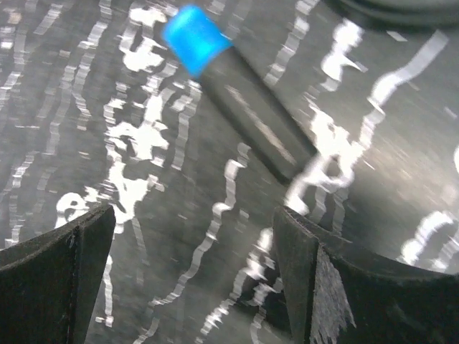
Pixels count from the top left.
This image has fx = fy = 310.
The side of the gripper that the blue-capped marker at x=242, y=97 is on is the right.
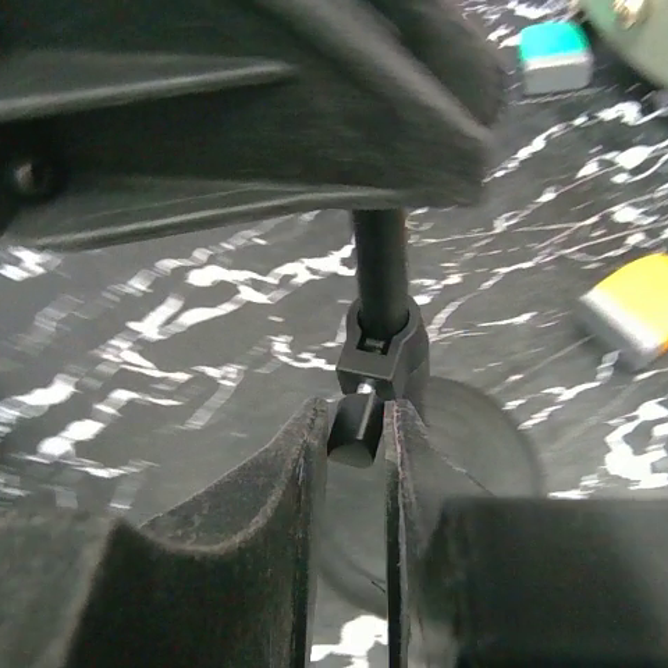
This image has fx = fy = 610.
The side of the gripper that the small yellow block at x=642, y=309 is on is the right.
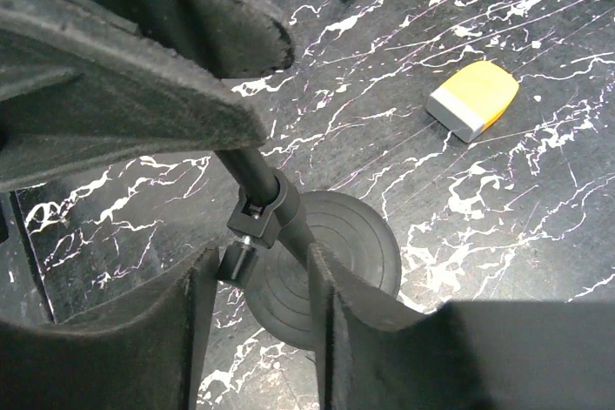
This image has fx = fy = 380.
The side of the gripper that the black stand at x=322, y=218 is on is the right.
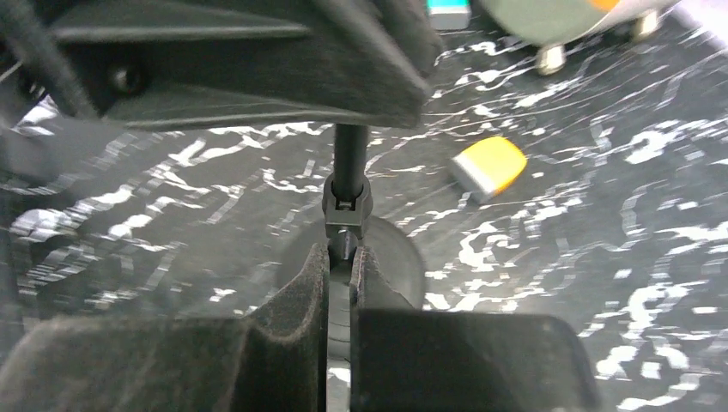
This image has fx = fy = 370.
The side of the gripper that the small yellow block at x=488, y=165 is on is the right.
